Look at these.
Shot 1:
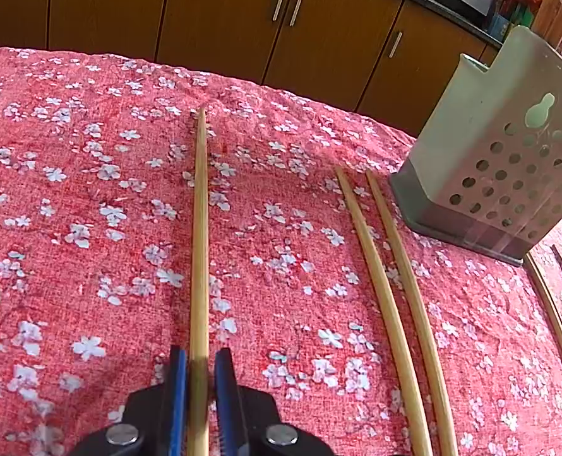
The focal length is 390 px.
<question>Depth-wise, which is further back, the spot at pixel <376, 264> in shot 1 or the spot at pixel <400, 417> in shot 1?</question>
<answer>The farther one is the spot at pixel <376, 264> in shot 1.</answer>
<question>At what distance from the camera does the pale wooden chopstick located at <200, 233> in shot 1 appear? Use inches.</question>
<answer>Somewhere near 6.6 inches.</answer>
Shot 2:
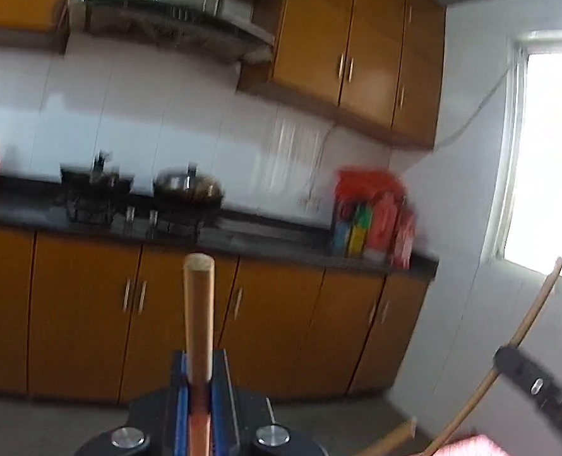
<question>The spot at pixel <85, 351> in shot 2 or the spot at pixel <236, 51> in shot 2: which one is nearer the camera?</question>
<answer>The closer one is the spot at pixel <85, 351> in shot 2.</answer>
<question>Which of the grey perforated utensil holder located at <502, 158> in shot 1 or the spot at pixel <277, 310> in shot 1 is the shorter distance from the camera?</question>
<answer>Going with the spot at pixel <277, 310> in shot 1.</answer>
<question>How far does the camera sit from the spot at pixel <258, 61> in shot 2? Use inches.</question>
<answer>Depth: 69.7 inches.</answer>
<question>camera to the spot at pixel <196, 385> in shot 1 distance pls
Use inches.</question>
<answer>I'd estimate 4.6 inches.</answer>
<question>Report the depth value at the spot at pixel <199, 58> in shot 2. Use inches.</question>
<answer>About 72.7 inches.</answer>
